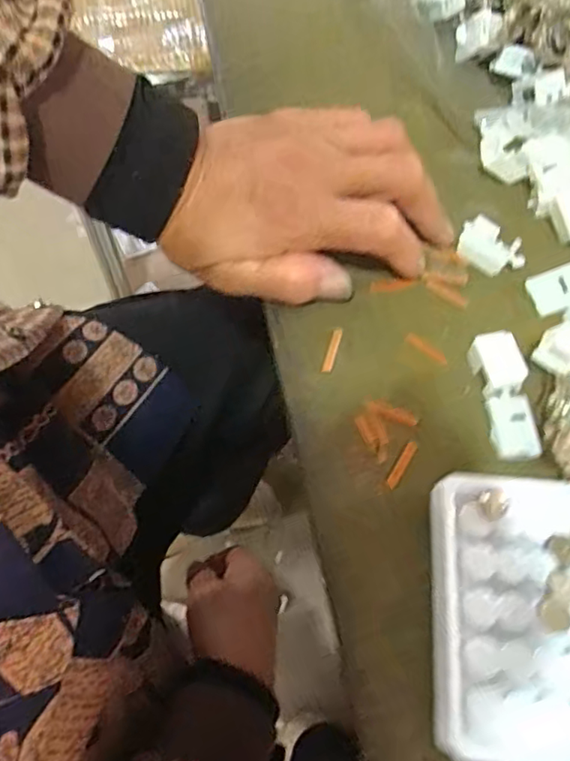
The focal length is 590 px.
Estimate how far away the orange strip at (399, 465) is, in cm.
25.4
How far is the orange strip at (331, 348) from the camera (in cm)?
27.3
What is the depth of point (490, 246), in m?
0.29
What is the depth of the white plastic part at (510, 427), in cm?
25.9
